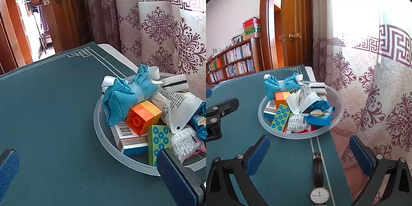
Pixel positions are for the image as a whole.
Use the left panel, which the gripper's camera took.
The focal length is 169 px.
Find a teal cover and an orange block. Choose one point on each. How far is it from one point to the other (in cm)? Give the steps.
Teal cover: pixel (39, 116), depth ≈ 34.3 cm
Orange block: pixel (142, 116), depth ≈ 21.6 cm
Offset across the image ≈ 17.7 cm
Depth offset = 34.3 − 21.6 = 12.7 cm
Distance = √(offset across the image² + depth offset²) = √(17.7² + 12.7²) = 21.8 cm
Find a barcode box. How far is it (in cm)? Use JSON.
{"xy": [129, 135], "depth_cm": 22.8}
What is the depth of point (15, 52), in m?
1.37
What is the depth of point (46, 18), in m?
0.57
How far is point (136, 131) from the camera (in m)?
0.23
